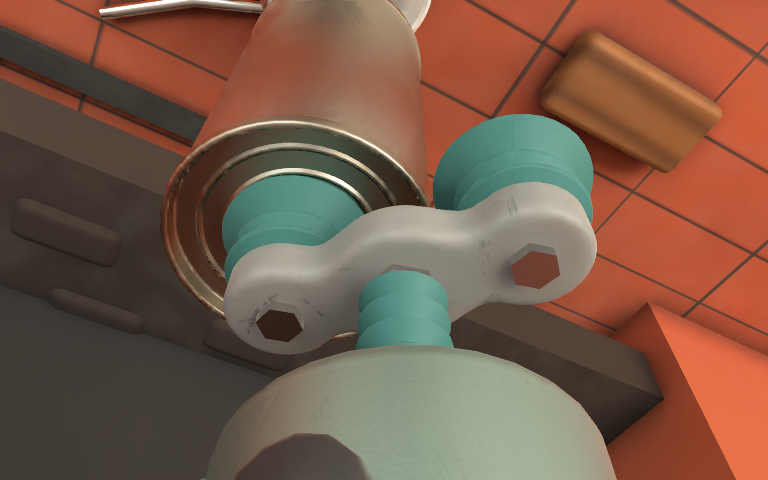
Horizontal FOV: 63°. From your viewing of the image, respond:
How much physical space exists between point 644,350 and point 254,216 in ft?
2.01

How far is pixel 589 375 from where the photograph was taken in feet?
1.92

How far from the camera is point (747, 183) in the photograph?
58.7cm

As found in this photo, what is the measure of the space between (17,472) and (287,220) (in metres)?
0.41

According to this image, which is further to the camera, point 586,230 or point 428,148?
point 428,148

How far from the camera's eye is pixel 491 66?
519mm

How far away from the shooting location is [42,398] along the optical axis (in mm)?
467

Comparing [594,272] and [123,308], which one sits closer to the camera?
[123,308]

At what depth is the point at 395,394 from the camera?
6.3 cm

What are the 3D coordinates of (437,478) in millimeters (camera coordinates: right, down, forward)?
(5, 21, 55)

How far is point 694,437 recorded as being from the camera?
0.56m

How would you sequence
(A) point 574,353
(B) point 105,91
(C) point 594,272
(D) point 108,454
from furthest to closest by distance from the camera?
(C) point 594,272, (A) point 574,353, (B) point 105,91, (D) point 108,454

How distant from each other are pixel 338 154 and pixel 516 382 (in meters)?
0.07

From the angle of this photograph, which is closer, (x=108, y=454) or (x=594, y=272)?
(x=108, y=454)

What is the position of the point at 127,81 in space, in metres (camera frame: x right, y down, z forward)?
(-0.216, -0.134, 0.528)

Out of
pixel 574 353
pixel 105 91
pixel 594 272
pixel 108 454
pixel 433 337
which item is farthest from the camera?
pixel 594 272

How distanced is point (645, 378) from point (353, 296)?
0.58 meters

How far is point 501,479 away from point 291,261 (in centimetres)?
6.7

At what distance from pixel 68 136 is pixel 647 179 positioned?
496mm

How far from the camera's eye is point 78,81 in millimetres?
517

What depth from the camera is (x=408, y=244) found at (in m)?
0.11

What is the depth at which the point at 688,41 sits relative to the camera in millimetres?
507

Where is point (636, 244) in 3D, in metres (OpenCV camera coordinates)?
(0.255, 0.005, 0.630)
